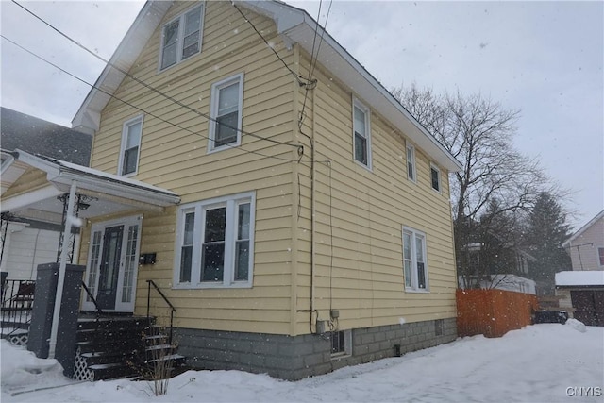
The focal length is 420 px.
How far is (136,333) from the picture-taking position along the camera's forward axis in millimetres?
7266

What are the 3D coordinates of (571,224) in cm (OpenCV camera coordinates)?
(3074, 258, 4756)

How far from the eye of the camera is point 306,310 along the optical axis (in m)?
6.72

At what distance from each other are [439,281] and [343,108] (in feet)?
21.6

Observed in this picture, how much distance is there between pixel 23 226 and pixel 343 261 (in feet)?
37.2

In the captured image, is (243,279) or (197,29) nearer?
(243,279)

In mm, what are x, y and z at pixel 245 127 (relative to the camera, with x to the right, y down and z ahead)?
(-1071, -1404, 7949)

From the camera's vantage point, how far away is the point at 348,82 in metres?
8.95

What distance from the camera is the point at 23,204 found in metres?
8.25

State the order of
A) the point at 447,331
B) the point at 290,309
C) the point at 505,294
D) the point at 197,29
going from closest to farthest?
1. the point at 290,309
2. the point at 197,29
3. the point at 447,331
4. the point at 505,294

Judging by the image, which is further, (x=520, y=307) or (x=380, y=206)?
(x=520, y=307)

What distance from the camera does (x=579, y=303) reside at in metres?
23.0

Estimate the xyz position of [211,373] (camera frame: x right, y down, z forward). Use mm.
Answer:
(-1423, 2712, 6582)

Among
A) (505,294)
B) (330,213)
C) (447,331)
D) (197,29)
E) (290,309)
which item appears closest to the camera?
(290,309)

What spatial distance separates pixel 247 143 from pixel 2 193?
5.41 m

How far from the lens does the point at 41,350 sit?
6.12 metres

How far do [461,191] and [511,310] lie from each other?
1101cm

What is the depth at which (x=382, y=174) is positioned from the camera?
33.5ft

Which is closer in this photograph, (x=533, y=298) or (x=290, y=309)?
(x=290, y=309)

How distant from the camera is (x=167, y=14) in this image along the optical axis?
34.6 ft

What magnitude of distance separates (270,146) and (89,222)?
19.1 feet

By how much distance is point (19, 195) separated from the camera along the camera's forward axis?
8273mm

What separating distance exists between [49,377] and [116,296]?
11.1 feet
